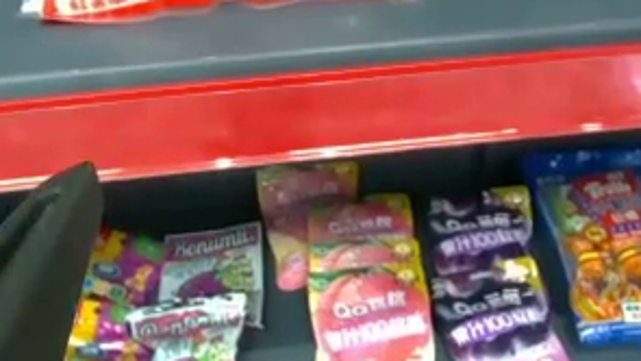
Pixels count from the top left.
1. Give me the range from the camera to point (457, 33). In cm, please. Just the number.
32.3
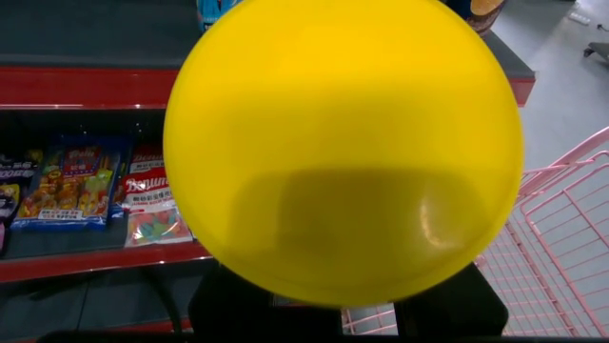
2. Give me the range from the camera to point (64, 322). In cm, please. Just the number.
86.8
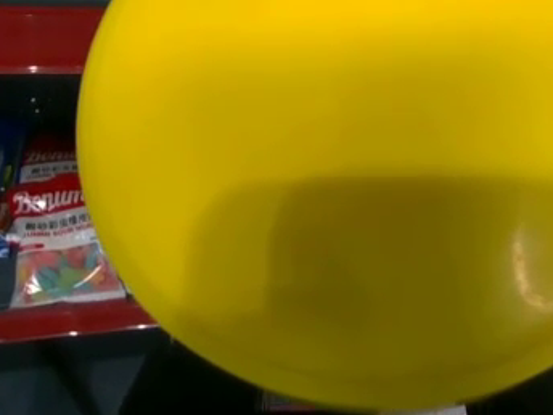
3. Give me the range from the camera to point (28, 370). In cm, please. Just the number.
99.6
